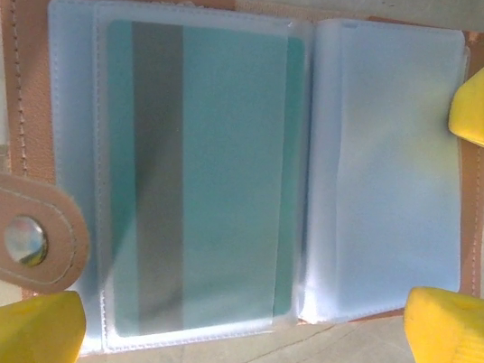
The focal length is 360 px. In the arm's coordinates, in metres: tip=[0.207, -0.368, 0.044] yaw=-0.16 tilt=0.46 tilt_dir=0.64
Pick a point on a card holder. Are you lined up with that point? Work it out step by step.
Card holder: at (23, 92)
Going straight down, the gripper lands at: (228, 286)
Gap right in the picture: about -0.051 m
Gap up in the picture: about 0.056 m
Picture right, in the arm's axes = (cos(yaw), sin(yaw)) = (cos(-0.16), sin(-0.16)) = (0.987, -0.159)
Picture up, in the arm's axes = (-sin(yaw), cos(yaw)) = (0.159, 0.987)
Move = gap right * picture right + gap up * picture up = -0.051 * (0.987, -0.159) + 0.056 * (0.159, 0.987) = (-0.041, 0.063) m
Goal = tip + move = (0.207, -0.368) + (-0.041, 0.063) = (0.166, -0.305) m
Length of the move = sqrt((-0.041)^2 + 0.063^2) = 0.075 m
Lined up (within 0.02 m)? 0.075 >= 0.02, so no
